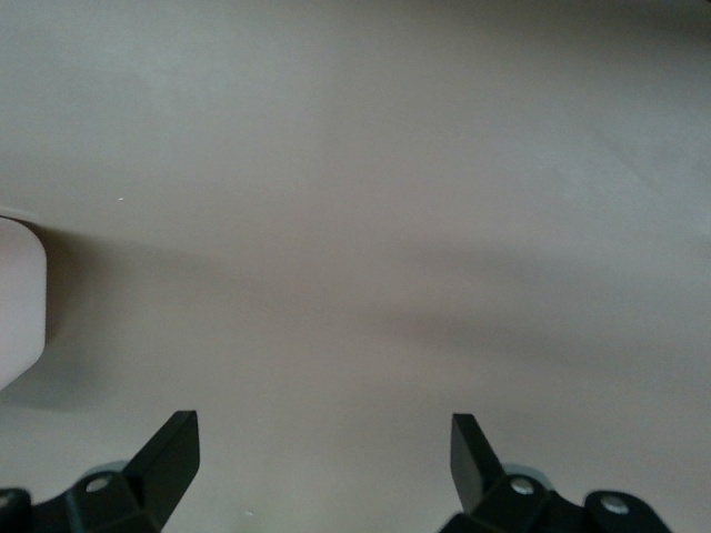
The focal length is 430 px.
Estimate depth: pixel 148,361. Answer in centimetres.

The depth is 55.9 cm.

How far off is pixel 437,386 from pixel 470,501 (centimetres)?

About 45.1 cm, straight-line.

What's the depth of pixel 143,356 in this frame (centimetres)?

About 55.7 cm from the camera.

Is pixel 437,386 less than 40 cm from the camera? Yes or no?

No.

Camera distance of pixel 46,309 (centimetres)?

I'd say 53.6 cm.

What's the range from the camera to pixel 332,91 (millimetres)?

Its depth is about 474 mm.

